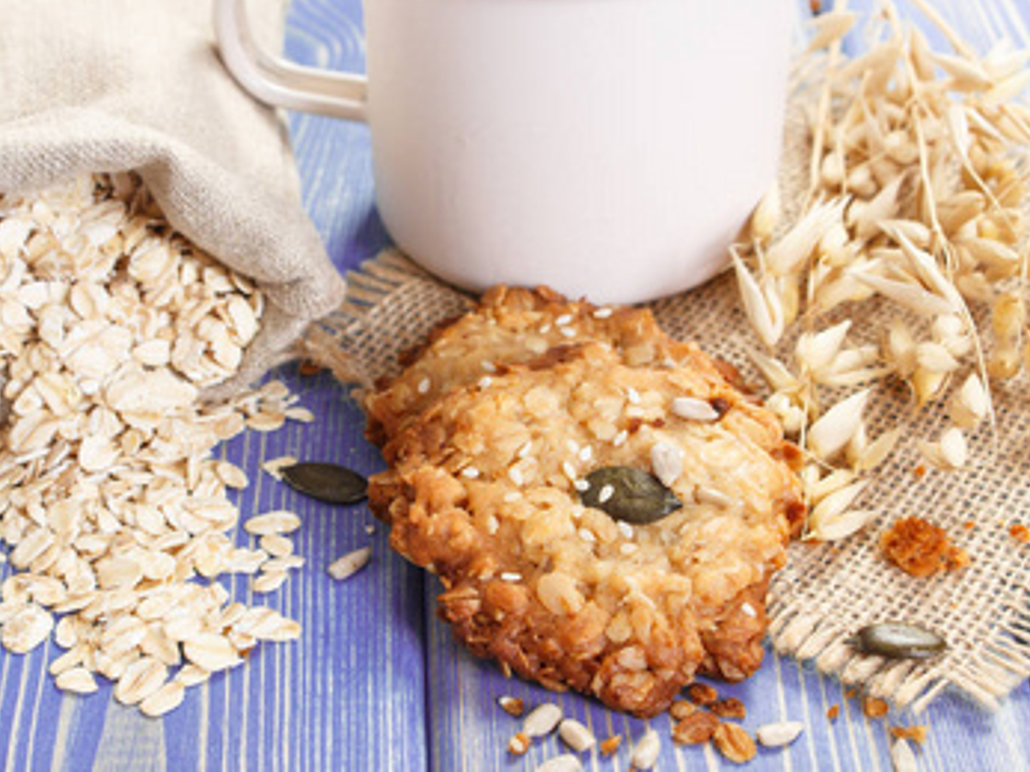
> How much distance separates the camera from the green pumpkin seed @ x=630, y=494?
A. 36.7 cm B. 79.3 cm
A
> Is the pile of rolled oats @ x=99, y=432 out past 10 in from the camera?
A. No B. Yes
B
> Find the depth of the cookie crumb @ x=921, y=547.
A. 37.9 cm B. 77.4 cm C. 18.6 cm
A
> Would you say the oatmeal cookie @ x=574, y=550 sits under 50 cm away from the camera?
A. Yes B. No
A
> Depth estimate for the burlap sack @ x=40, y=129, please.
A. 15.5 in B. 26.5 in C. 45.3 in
A
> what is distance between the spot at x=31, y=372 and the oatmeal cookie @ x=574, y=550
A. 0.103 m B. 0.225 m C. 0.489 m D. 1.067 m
A
